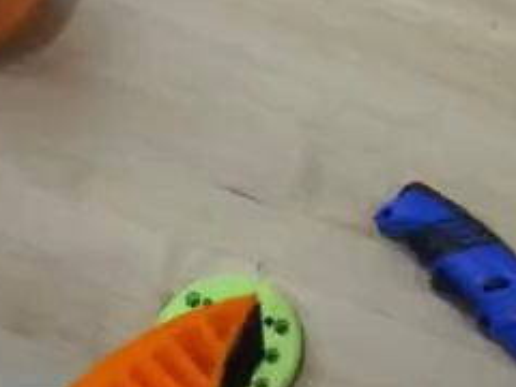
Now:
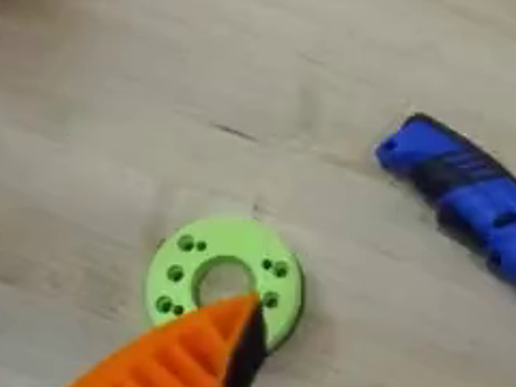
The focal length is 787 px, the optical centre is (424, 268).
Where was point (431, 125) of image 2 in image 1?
[427, 193]
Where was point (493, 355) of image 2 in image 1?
out of view
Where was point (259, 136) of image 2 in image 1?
[264, 198]
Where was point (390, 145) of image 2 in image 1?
[387, 211]
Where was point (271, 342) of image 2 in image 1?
out of view
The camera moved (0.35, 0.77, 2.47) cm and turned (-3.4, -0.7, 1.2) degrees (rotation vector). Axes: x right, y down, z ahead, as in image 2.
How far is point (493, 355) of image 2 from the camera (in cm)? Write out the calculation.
Match in image 1: out of view, so can't triangulate
Estimated depth ≈ 48.6 cm
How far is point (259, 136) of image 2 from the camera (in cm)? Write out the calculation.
Match in image 1: (264, 198)
Lens distortion: small
With the camera's turn undone = (264, 198) rotated by (3.4, 0.7, -1.2) degrees = (271, 154)
Disparity in y = 154 - 136 = 18 px
Pixels from centre = 154 - 268 = -114 px
Depth = (focal length × move down - pixels from centre × move ahead) / disparity = (787 × 0.77 - (-114) × 2.47) / 18 = (605.99 - (-281.58)) / 18 = 887.57 / 18 = 49.3 cm
